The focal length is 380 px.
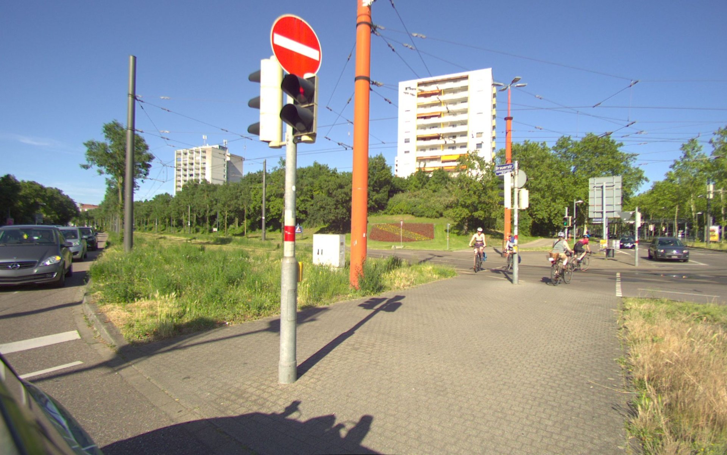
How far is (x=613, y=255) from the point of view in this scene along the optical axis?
1037 inches

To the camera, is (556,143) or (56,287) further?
(556,143)

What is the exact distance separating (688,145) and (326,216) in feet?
164

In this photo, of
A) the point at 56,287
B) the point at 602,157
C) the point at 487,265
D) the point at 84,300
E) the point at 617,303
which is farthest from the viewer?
the point at 602,157

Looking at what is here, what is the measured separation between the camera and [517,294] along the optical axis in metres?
9.41

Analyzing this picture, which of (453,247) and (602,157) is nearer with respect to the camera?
(453,247)

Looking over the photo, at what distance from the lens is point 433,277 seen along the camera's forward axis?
42.6ft

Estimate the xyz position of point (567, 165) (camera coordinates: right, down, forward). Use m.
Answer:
(38.64, -10.86, 69.56)

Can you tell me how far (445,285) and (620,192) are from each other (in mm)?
27373

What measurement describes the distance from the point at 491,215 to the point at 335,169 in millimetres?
37553

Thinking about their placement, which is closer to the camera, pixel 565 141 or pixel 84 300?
pixel 84 300

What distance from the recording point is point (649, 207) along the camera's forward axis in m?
72.6

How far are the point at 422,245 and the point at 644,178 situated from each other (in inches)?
1888

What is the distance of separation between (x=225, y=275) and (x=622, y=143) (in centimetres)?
7645

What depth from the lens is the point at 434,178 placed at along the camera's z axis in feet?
224

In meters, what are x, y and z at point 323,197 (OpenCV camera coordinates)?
(-4.76, -3.88, 53.23)

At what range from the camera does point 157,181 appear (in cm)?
3259

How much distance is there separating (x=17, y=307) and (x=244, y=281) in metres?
3.94

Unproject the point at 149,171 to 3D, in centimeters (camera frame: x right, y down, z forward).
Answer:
(-1441, -369, 2613)

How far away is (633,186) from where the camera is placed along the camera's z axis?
63.0m

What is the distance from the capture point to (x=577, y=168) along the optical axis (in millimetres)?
69218

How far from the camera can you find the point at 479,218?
161ft

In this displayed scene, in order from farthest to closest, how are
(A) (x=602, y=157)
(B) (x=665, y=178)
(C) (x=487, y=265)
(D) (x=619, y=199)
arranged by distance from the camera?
(A) (x=602, y=157) → (B) (x=665, y=178) → (D) (x=619, y=199) → (C) (x=487, y=265)
